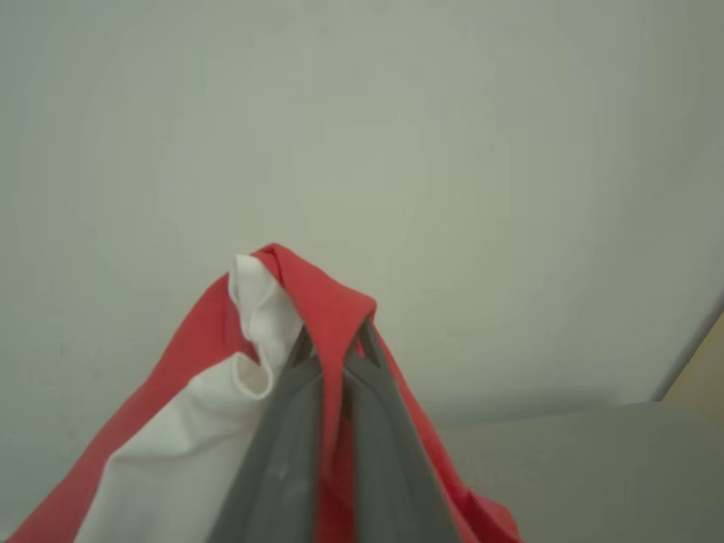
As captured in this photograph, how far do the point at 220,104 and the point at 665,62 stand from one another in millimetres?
517

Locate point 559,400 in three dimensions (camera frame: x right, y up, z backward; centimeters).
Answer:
(39.1, -25.4, -70.3)

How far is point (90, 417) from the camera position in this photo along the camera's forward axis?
0.412 meters

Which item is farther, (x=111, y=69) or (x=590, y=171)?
(x=590, y=171)

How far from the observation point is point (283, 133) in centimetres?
36.4

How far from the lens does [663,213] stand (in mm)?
576

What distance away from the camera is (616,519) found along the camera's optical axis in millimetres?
376

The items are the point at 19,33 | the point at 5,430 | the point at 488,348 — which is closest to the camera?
the point at 19,33

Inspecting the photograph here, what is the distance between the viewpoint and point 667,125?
496 mm

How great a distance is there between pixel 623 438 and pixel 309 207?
21.49 inches

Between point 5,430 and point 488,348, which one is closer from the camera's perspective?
point 5,430

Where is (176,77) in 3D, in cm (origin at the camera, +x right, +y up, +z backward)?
(-16.0, 16.8, -31.8)

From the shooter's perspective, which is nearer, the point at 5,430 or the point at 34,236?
the point at 34,236

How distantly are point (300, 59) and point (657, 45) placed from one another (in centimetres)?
41.8

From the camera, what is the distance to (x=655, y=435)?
52.9 centimetres

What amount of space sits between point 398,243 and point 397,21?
22.2cm

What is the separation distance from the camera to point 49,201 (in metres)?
0.323

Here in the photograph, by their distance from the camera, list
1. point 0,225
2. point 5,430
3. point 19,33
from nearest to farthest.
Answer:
point 19,33 < point 0,225 < point 5,430

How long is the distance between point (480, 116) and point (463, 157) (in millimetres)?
44

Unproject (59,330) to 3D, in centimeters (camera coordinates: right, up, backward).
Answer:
(-32.0, -6.2, -36.6)

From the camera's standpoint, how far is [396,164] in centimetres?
41.2

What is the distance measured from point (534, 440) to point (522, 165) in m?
0.356

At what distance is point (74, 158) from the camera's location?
0.318m
